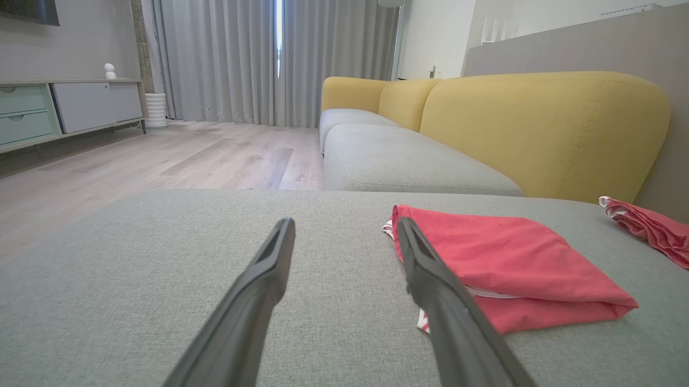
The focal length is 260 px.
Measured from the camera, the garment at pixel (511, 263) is 258mm away.
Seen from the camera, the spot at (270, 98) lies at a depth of 3451mm.
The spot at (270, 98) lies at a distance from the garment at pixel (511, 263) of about 3700mm.
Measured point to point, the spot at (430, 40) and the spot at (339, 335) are 2683mm apart.
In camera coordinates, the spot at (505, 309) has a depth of 225mm.
